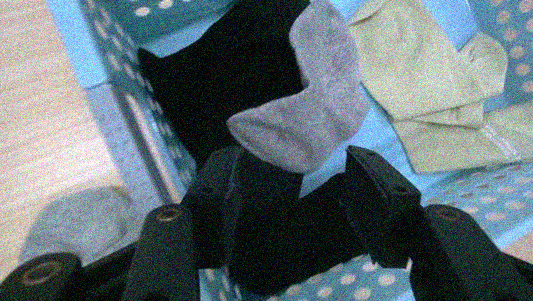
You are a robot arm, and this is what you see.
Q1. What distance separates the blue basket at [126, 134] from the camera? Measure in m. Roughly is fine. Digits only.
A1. 0.11

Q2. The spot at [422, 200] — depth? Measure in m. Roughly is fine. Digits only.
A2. 0.21

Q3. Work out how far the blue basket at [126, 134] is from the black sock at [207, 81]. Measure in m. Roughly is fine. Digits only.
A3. 0.08

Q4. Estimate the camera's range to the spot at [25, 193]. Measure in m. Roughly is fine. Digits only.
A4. 0.17

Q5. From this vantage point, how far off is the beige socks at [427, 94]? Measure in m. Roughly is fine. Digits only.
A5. 0.21

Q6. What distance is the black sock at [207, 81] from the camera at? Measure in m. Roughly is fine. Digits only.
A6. 0.17

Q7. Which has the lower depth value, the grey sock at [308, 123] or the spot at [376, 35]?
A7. grey sock at [308, 123]

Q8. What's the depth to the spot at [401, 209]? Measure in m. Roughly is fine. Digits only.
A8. 0.07

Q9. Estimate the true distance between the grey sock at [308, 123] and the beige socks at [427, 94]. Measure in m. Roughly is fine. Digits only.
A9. 0.12

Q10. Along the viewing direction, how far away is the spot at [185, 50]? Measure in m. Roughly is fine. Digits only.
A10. 0.16

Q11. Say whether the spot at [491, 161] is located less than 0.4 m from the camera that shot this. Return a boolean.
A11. True

